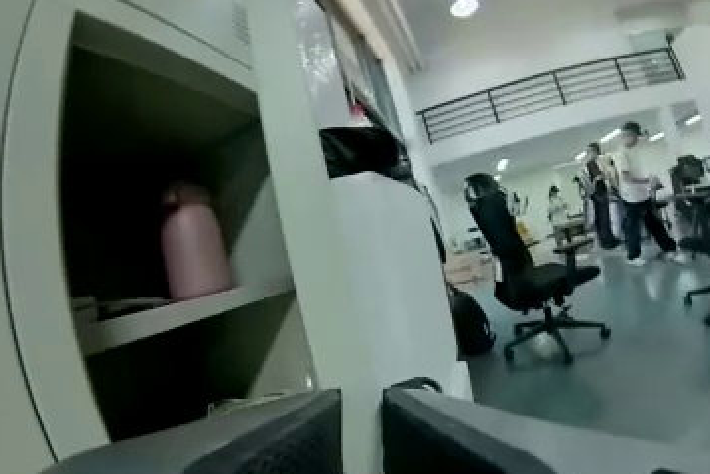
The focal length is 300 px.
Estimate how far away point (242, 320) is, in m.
0.46
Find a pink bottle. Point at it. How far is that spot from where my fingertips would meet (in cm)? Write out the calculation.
Where the fingertips would meet: pixel (379, 381), depth: about 11.0 cm
Pink bottle: pixel (195, 242), depth: about 34.7 cm
Ahead = object depth - fingertip depth = 34.7 - 11.0 = 23.7 cm
Right of the fingertips: about -21.3 cm
Down from the fingertips: about -5.5 cm
Distance = sqrt(ahead^2 + right^2 + down^2) = sqrt(23.7^2 + (-21.3)^2 + (-5.5)^2) = 32.3 cm
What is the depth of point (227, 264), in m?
0.39
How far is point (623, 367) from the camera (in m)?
1.21
